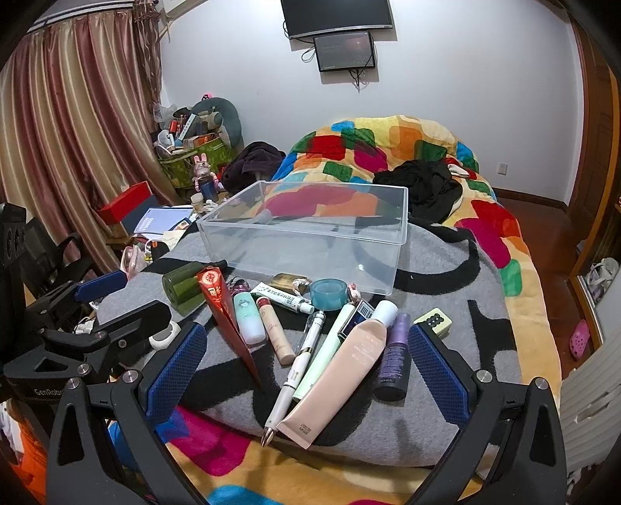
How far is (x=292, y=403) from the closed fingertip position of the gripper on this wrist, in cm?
8.2

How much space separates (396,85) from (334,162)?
1.105 m

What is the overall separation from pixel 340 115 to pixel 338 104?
9.2 centimetres

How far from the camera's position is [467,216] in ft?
1.768

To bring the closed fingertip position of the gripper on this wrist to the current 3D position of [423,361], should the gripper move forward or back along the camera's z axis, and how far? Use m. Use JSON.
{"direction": "back", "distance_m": 0.043}

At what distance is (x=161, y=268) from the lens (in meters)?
0.348

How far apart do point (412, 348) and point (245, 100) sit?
2.091 m

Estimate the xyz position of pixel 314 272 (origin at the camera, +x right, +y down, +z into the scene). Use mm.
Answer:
(11, 17, 273)

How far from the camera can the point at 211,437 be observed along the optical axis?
6.49 inches

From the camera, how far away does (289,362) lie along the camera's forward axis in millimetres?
193

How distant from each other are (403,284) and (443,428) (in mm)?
171

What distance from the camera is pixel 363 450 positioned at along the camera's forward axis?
0.130m

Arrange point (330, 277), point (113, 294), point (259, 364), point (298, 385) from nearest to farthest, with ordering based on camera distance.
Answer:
point (298, 385) < point (259, 364) < point (330, 277) < point (113, 294)

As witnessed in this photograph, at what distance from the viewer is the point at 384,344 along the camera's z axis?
18.7 centimetres

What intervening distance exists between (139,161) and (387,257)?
201.2 cm

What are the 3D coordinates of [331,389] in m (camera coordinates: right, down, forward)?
(0.019, 0.096, 0.156)

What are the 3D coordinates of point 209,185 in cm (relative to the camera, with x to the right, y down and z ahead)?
(-51.1, -38.9, 118.1)

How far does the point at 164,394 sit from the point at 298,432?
0.360 feet

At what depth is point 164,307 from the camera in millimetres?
132

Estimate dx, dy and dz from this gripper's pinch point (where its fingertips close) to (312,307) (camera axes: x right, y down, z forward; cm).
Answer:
(0.7, 1.3, 10.8)

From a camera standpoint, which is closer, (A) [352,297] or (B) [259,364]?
(B) [259,364]

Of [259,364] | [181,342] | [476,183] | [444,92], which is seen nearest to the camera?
[181,342]

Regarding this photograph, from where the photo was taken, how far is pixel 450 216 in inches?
22.80

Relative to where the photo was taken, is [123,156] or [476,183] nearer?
[476,183]

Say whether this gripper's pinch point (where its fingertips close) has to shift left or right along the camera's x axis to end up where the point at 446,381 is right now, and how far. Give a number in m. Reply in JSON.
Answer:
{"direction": "right", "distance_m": 0.049}

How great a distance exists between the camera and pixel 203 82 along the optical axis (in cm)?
154.7
